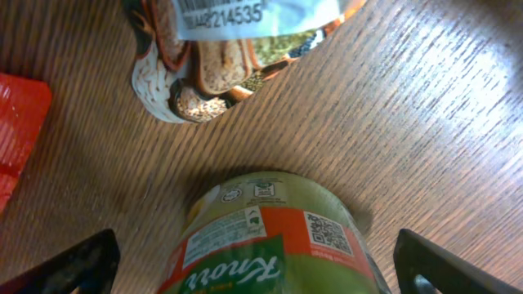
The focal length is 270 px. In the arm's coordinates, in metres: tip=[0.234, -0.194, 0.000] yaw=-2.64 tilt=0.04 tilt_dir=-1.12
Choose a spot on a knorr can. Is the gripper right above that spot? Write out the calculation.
Knorr can: pixel (273, 241)
Where the gripper would land: (258, 222)
Gap right in the picture ≈ 0.004 m
Gap up in the picture ≈ 0.026 m (as if seen from straight overhead; perspective puts the point's pixel below the landing spot)
Picture right, in the arm's axes = (cos(yaw), sin(yaw)) = (cos(-2.64), sin(-2.64)) = (-0.877, -0.481)
Picture up, in the arm's axes = (-sin(yaw), cos(yaw)) = (0.481, -0.877)
Move = gap right × picture right + gap up × picture up = 0.004 × (-0.877, -0.481) + 0.026 × (0.481, -0.877) = (0.009, -0.025) m
Target = tip + move = (0.234, -0.194) + (0.009, -0.025) = (0.243, -0.219) m
Length of the move = √(0.009² + (-0.025)²) = 0.027 m
Lined up (within 0.02 m)? 0.027 ≥ 0.02, so no
